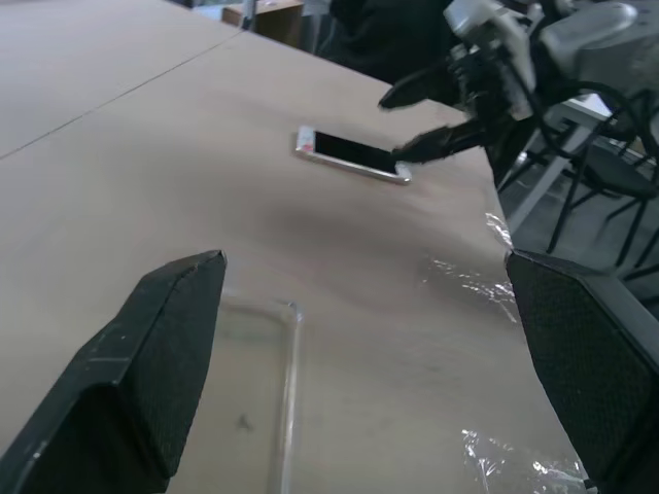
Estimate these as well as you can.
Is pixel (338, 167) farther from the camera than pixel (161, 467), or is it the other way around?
pixel (338, 167)
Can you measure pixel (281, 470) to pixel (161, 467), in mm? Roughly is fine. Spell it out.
one hundred fifteen millimetres
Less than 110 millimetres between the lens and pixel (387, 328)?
no
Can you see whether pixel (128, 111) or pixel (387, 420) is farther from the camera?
pixel (128, 111)
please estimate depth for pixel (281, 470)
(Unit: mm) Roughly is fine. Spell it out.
one hundred sixty-five millimetres
